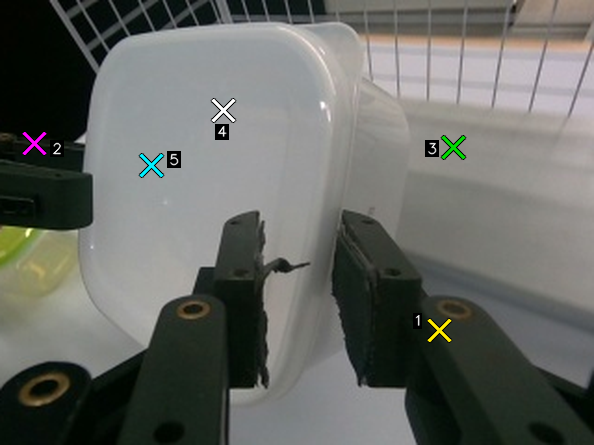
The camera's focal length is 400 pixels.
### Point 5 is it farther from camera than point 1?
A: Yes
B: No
A

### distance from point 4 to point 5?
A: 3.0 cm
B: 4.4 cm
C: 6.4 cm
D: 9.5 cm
B

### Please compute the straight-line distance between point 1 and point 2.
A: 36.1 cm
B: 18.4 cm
B

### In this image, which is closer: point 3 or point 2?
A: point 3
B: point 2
B

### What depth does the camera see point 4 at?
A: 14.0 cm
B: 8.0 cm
A

